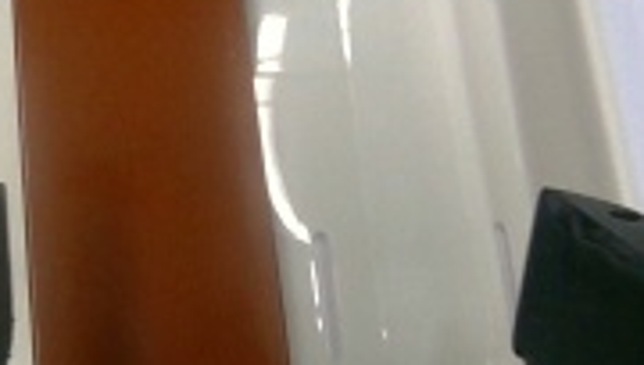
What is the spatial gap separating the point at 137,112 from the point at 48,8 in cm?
2.8

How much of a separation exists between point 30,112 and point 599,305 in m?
0.105

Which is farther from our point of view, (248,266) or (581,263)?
(248,266)

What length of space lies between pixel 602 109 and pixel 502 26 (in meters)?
0.047

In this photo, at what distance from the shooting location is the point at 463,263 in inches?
9.11

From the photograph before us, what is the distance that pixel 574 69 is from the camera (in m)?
0.221

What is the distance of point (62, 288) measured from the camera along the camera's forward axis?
5.46 inches

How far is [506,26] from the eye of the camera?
246mm

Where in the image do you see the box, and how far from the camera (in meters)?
(137, 134), 0.150 meters

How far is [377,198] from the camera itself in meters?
0.227

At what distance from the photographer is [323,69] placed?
231 millimetres

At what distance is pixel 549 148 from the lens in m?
0.231

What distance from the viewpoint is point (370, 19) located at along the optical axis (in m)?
0.240

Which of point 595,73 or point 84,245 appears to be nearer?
point 84,245

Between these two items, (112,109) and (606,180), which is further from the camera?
(606,180)

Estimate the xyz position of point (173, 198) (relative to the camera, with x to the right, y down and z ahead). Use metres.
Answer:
(-0.029, 0.003, 0.149)

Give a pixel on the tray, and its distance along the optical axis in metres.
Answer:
(434,134), 0.238 metres

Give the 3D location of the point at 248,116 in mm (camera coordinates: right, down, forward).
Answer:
(-15, -13, 158)
